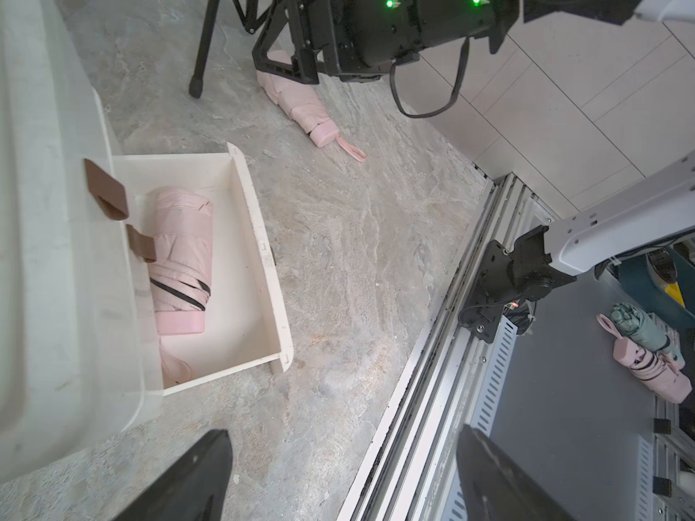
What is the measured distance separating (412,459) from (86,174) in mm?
451

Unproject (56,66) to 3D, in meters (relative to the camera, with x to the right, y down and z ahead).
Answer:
(-0.150, -0.094, 0.154)

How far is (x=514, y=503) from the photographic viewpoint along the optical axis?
0.060m

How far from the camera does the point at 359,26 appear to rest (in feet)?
0.820

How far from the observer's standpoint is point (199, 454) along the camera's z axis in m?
0.076

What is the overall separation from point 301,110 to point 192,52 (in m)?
0.189

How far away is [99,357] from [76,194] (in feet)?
0.249

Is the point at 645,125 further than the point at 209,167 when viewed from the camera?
Yes

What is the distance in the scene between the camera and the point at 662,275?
2.327 ft

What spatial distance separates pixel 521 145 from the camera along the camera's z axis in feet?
2.125

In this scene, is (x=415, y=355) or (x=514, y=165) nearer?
(x=415, y=355)

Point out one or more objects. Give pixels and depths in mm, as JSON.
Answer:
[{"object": "folded pink umbrella", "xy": [182, 252], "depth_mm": 330}]

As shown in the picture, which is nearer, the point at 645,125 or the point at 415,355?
the point at 415,355

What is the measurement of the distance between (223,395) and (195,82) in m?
0.417

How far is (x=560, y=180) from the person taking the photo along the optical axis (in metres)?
0.659

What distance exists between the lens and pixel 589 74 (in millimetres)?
520

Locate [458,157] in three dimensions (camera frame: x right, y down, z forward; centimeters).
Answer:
(24.9, -21.4, 66.2)

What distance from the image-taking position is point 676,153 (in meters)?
0.537
